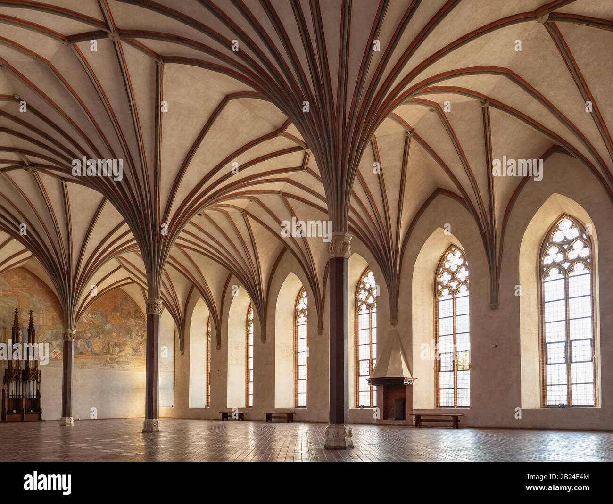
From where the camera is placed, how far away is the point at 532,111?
2112 cm

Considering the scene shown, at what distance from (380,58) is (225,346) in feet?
91.3

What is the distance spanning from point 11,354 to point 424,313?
26626 millimetres

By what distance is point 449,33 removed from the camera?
54.7 feet

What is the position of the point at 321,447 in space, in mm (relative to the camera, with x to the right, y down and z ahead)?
(350, 4616, 14797)

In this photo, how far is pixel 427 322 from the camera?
2830 centimetres

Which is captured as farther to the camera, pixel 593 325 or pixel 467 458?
pixel 593 325

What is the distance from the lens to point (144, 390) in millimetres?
45812

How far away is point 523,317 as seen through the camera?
23.8 m

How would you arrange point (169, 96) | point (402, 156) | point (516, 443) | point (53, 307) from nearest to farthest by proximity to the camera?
1. point (516, 443)
2. point (169, 96)
3. point (402, 156)
4. point (53, 307)

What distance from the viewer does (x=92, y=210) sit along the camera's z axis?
28.9 m

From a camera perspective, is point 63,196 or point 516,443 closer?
point 516,443

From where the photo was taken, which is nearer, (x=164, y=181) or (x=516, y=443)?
(x=516, y=443)

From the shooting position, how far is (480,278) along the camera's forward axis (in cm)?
2542

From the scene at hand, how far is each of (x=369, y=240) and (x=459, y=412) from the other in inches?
326

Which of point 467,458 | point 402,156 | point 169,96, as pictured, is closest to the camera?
point 467,458

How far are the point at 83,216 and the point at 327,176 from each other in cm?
1699

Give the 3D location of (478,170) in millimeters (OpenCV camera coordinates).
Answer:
(6558, -3095, 23938)

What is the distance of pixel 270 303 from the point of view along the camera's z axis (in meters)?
36.6

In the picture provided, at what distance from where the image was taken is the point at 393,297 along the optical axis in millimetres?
28562

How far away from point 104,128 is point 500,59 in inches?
513

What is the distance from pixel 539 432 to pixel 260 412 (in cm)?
1943

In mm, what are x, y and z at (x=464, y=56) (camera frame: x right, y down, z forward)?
(4685, -5795, 18578)
